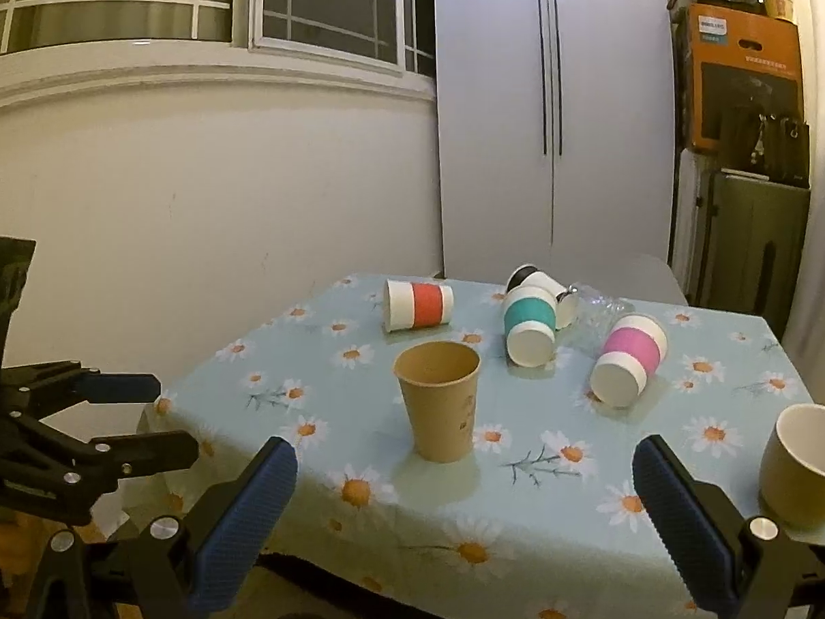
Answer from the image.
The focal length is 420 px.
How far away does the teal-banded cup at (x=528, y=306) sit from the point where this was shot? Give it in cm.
about 49.3 cm
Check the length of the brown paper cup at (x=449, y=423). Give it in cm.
about 10.1 cm
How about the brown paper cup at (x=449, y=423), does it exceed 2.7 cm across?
yes
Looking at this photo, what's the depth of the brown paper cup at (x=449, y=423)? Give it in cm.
about 32.0 cm
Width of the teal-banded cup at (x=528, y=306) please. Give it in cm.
about 6.0 cm
